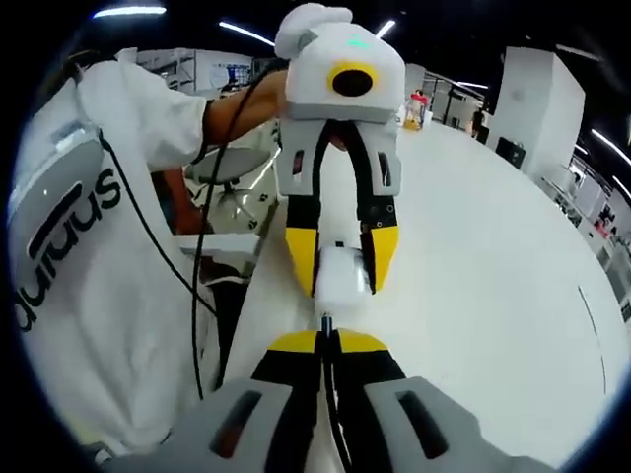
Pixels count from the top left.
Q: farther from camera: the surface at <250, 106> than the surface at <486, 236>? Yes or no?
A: no
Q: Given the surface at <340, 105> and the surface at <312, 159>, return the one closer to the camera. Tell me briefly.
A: The surface at <340, 105> is in front.
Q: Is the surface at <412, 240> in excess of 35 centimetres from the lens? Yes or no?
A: no
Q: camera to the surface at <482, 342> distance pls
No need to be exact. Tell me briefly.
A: Somewhere near 13 centimetres.
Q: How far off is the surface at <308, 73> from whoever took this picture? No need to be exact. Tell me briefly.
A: 9 centimetres or so.
